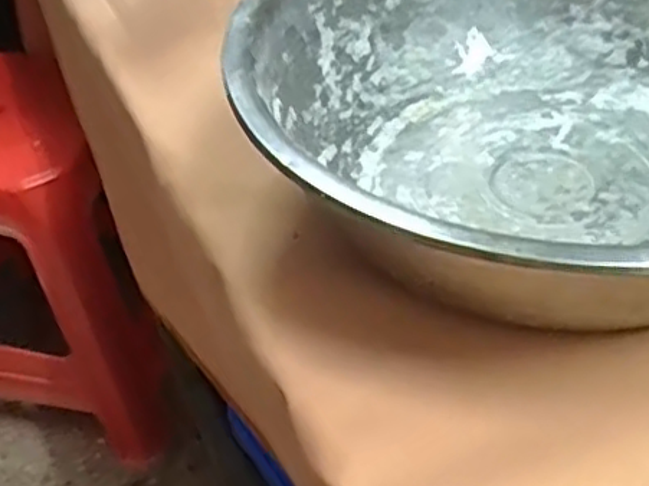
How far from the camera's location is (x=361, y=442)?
373 mm

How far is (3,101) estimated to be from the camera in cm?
104.5

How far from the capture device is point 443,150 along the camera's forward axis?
1.738 ft

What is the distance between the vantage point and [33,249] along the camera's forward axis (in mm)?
1002

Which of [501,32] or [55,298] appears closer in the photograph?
[501,32]

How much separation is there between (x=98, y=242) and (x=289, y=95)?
2.133 feet

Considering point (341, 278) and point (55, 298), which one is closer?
point (341, 278)

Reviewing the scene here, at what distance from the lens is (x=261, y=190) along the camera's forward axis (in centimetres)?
50.1

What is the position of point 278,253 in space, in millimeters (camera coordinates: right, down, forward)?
(-26, 7, 472)

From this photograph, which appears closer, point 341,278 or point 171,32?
point 341,278

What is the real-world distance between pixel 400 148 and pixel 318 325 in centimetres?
15.2

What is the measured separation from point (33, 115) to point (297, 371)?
28.81 inches

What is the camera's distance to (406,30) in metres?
0.568

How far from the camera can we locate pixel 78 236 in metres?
1.057

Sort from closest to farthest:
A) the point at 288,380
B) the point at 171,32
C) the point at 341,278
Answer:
the point at 288,380, the point at 341,278, the point at 171,32

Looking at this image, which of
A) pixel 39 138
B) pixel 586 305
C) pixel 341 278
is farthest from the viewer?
pixel 39 138

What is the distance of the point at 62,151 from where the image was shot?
0.948 m

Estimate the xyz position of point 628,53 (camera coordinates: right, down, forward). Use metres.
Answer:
(0.202, -0.124, 0.568)

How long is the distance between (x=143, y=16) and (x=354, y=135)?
0.262 m

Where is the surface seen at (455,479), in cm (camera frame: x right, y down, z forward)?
(5.7, 10.3, 35.3)

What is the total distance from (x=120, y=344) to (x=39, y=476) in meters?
0.243

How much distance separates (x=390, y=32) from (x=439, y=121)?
67 mm

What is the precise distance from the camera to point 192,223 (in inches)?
19.71
